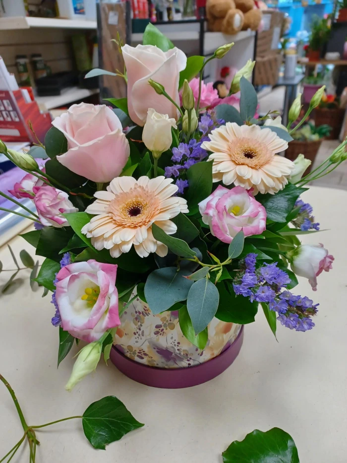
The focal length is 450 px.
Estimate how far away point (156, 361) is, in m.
0.515
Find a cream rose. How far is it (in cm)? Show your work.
Location: (154, 71)
Opposite edges: (143, 125), (155, 46)
Size in the image = √((155 − 143)² + (125 − 46)²) = 80 px
Physical size ≈ 7.7 cm
Distance from the camera = focal length × physical size / size in the image = 450 × 7.7 / 80 = 43.3 cm
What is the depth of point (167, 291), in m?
0.410
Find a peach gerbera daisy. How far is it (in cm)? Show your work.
Location: (134, 215)
Opposite edges: (87, 235), (182, 198)
Size in the image = √((182 − 87)² + (235 − 198)²) = 102 px
Physical size ≈ 8.9 cm
Distance from the camera = focal length × physical size / size in the image = 450 × 8.9 / 102 = 39.3 cm
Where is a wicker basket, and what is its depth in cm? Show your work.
Location: (304, 150)
Opposite edges: (286, 150), (317, 152)
Size in the image = √((317 − 286)² + (152 − 150)²) = 31 px
Physical size ≈ 13.6 cm
Distance from the camera = focal length × physical size / size in the image = 450 × 13.6 / 31 = 197.4 cm
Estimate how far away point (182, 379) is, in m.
0.526
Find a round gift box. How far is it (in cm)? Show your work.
Location: (170, 349)
Opposite edges: (115, 343), (237, 355)
Size in the image = √((237 − 115)² + (355 − 343)²) = 123 px
Physical size ≈ 13.8 cm
Distance from the camera = focal length × physical size / size in the image = 450 × 13.8 / 123 = 50.5 cm
